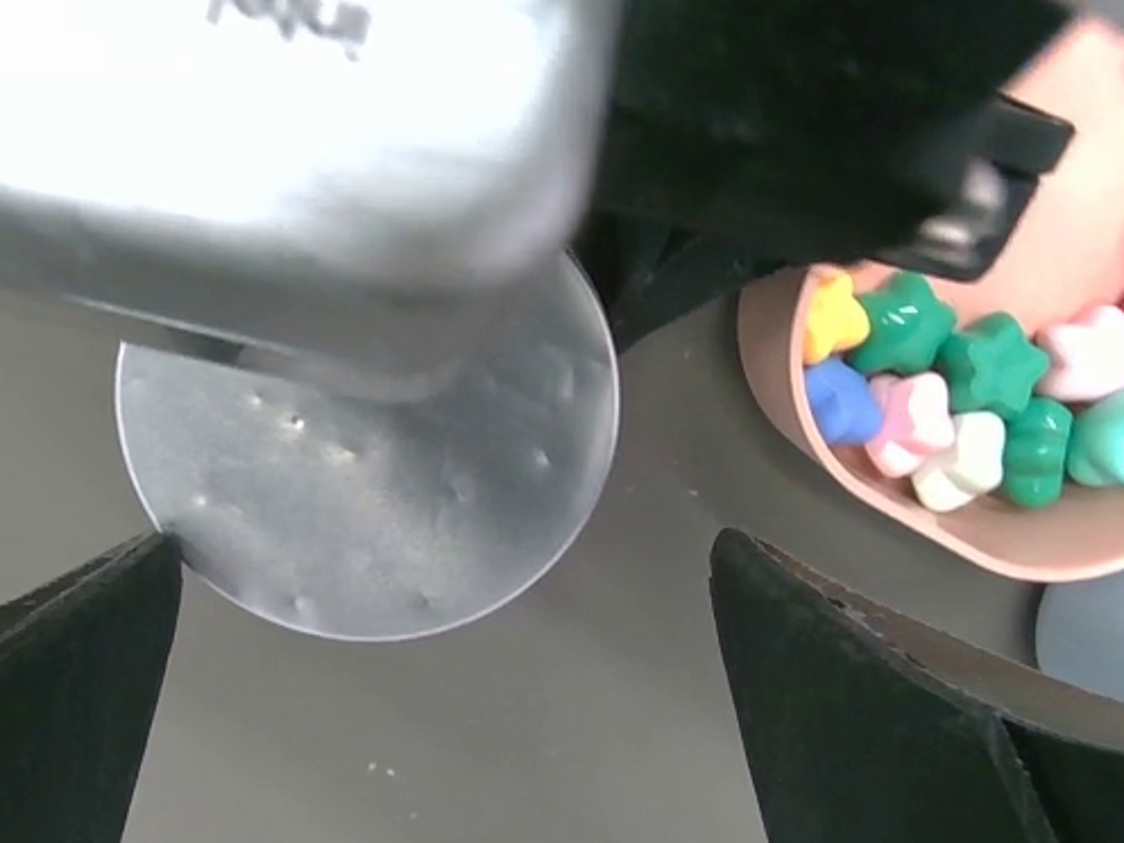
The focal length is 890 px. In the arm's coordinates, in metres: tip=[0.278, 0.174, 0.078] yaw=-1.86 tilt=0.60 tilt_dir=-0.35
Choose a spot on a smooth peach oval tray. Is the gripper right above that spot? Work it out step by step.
Smooth peach oval tray: at (1070, 257)
Spot straight below the gripper: (442, 555)
Gap right in the picture ~ 0.143 m
Gap up in the picture ~ 0.048 m
Picture right, in the arm's axes = (cos(yaw), sin(yaw)) = (cos(-1.86), sin(-1.86)) = (-0.285, -0.958)
Picture up, in the arm's axes = (-sin(yaw), cos(yaw)) = (0.958, -0.285)
Move = gap right * picture right + gap up * picture up = 0.143 * (-0.285, -0.958) + 0.048 * (0.958, -0.285) = (0.005, -0.151) m
New position = tip + move = (0.278, 0.174) + (0.005, -0.151) = (0.283, 0.023) m
Distance to move = sqrt(0.005**2 + (-0.151)**2) = 0.151 m
Lined up (within 0.02 m)? 0.151 >= 0.02, so no
